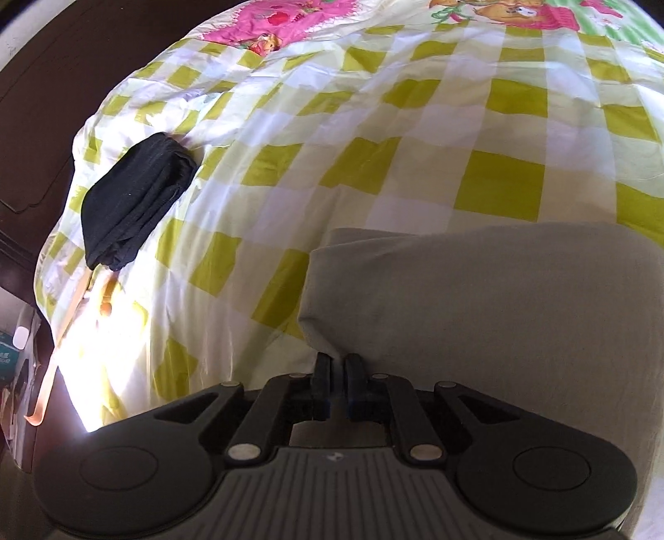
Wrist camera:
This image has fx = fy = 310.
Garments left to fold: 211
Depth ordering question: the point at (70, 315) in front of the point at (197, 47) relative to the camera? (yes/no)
Yes
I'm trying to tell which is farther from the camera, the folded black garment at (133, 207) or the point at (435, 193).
The folded black garment at (133, 207)
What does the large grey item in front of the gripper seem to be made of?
It seems to be made of soft woven fabric.
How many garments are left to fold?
There are 211 garments left to fold.
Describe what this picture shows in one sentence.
A black gripper reaches over a grey piece of fabric on a surface with a green-and-white checked cover, with a small folded dark cloth off to the left.
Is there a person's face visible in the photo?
No, there isn't.
